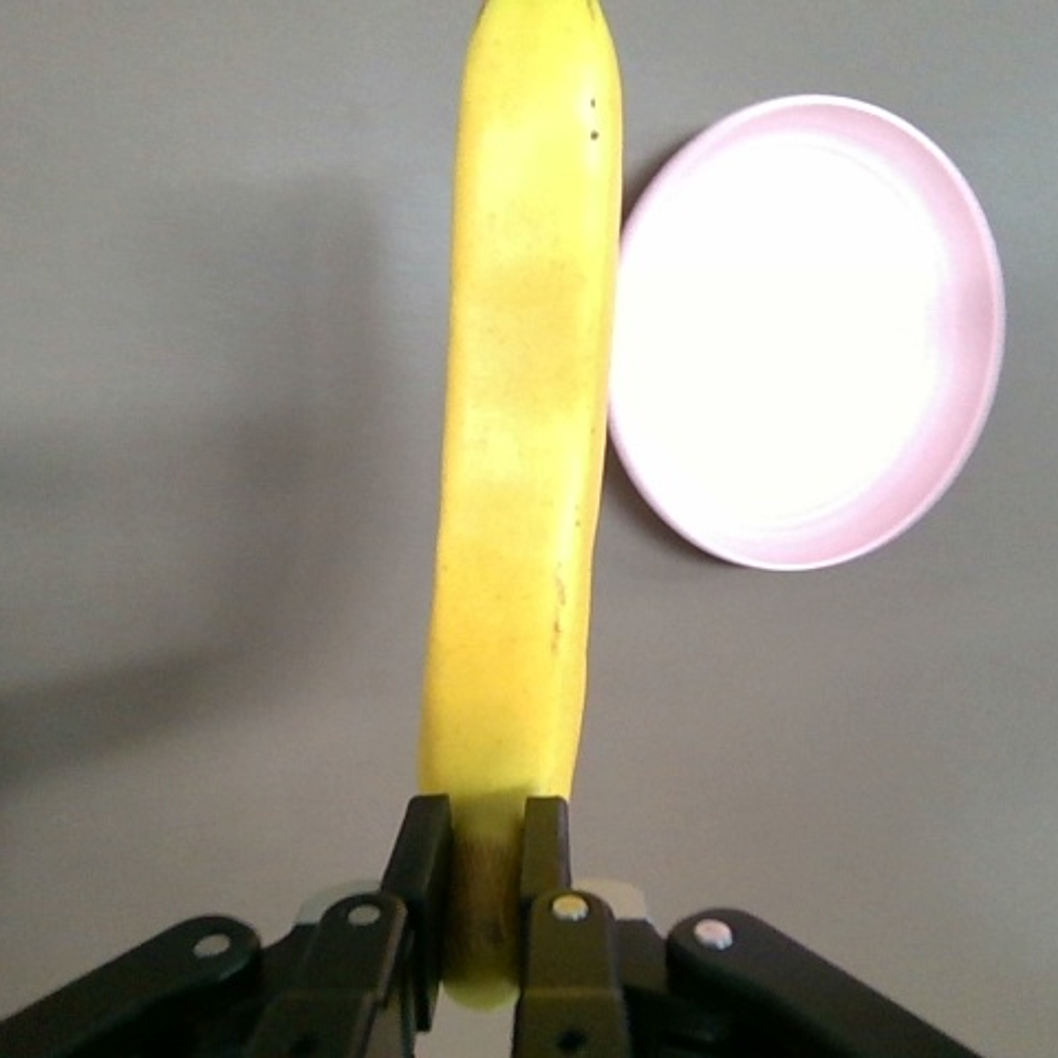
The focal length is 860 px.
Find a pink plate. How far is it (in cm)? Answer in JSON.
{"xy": [814, 333], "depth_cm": 37.8}
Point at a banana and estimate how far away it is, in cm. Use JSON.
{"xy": [519, 466], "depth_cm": 14.1}
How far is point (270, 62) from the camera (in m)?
0.30
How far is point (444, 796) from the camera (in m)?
0.15
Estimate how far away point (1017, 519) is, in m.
0.45
